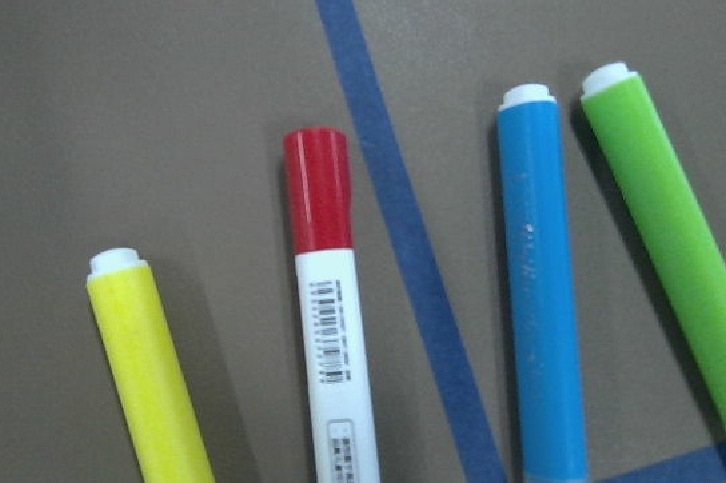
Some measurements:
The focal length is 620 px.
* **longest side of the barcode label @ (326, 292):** 24 millimetres
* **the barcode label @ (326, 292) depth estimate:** 150 millimetres
